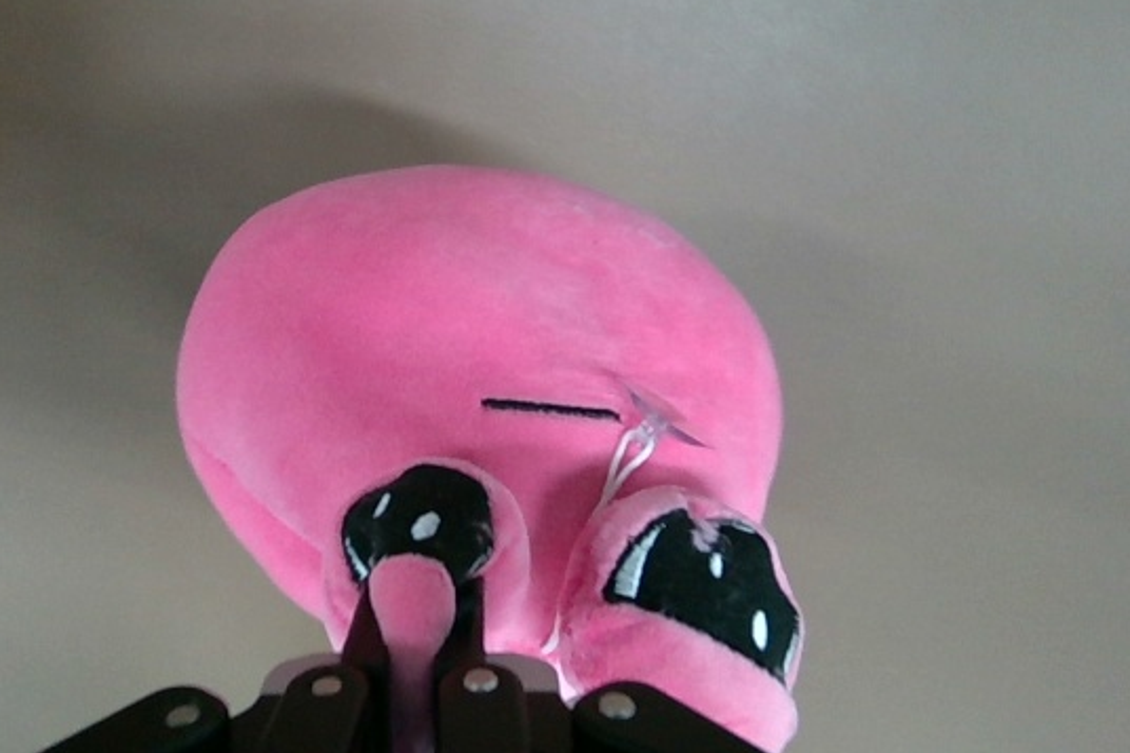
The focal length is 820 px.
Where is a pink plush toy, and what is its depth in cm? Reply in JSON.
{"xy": [456, 374], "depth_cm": 22.1}
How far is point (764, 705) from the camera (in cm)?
16.4
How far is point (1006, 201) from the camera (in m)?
0.436
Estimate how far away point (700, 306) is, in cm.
24.6
